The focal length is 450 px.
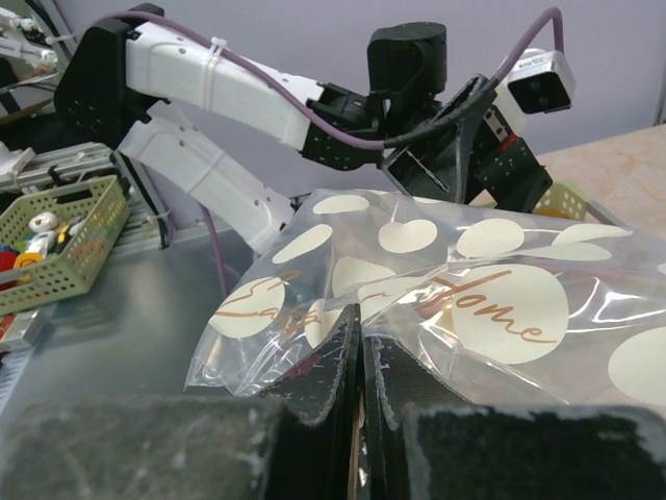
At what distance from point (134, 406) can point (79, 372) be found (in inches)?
28.62

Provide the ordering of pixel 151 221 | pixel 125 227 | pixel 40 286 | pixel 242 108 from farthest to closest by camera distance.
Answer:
pixel 125 227 > pixel 151 221 > pixel 40 286 > pixel 242 108

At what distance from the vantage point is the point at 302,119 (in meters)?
0.434

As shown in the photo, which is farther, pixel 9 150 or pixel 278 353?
pixel 9 150

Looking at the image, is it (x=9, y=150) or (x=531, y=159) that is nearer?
(x=531, y=159)

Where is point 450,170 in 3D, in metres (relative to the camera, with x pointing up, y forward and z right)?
(0.057, 0.316, 0.084)

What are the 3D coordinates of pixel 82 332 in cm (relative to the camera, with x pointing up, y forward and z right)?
(-12.7, 72.5, -38.3)

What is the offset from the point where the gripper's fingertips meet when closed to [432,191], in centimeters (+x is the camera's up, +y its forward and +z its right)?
(6.4, 17.1, 6.2)

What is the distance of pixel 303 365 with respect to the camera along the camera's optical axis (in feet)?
0.312

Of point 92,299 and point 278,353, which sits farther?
point 92,299

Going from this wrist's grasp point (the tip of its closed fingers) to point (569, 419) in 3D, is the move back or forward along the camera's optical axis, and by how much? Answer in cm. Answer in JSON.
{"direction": "back", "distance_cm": 11.7}

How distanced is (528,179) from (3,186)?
4.336ft

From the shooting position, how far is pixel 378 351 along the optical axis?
10.3cm

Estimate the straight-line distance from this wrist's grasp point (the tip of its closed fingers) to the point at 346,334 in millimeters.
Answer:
35

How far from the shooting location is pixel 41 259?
2.667 ft

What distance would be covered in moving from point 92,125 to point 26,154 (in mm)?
1020

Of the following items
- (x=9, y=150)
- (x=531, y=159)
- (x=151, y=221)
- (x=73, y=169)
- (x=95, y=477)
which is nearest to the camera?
(x=95, y=477)

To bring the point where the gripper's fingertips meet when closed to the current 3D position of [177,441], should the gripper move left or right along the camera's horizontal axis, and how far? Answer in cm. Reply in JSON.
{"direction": "left", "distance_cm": 2.1}

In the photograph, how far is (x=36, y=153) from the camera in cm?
134.3

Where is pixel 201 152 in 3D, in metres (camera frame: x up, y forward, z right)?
(0.106, 0.507, -0.142)

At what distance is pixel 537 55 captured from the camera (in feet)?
1.115

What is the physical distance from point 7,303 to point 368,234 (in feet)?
2.603

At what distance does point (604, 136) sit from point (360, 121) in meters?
0.717

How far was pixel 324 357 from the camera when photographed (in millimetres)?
99

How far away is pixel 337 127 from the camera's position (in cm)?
42.3

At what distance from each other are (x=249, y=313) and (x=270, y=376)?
0.086ft

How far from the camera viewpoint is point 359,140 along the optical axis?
1.362ft
